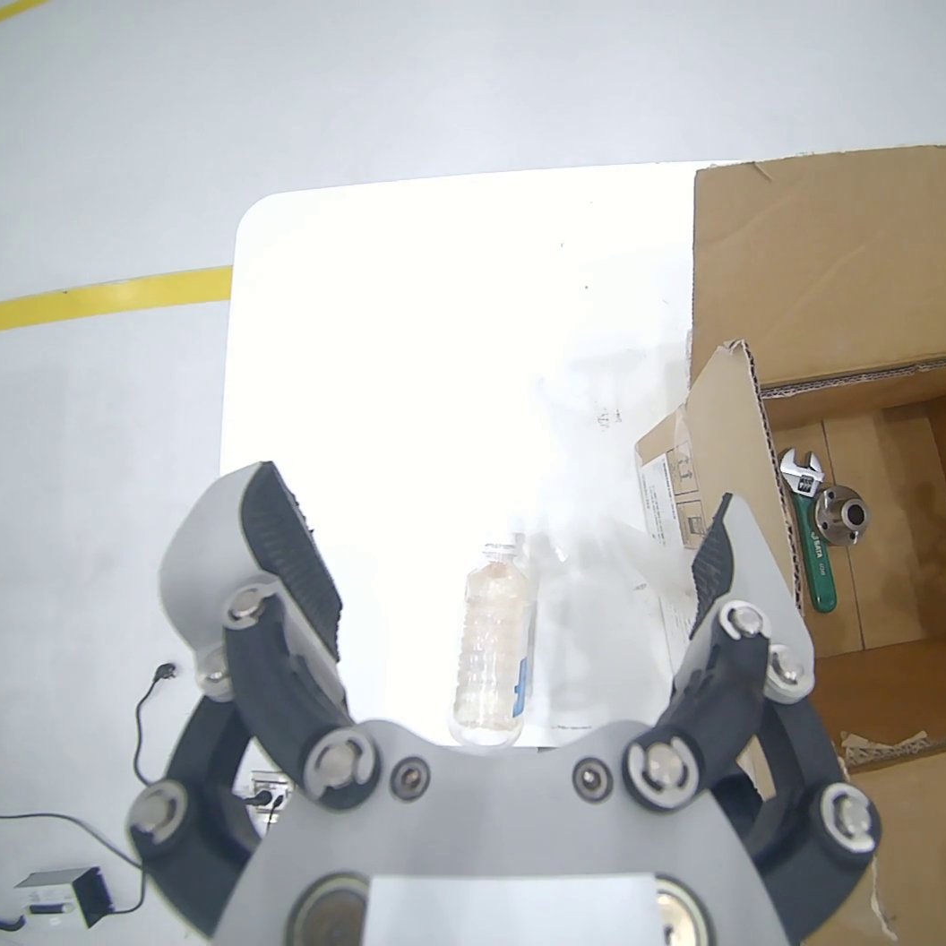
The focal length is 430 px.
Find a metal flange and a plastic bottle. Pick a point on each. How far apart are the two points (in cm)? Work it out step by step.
Metal flange: pixel (845, 518), depth ≈ 37.9 cm
Plastic bottle: pixel (490, 647), depth ≈ 38.2 cm
Offset across the image ≈ 34.3 cm
Depth offset = 38.2 - 37.9 = 0.3 cm
Straight-line distance = √(offset across the image² + depth offset²) = √(34.3² + 0.3²) = 34.3 cm
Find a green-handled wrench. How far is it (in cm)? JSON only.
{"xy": [812, 546], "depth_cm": 40.0}
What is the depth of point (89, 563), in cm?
109.7
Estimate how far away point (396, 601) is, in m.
0.419
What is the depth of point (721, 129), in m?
1.146
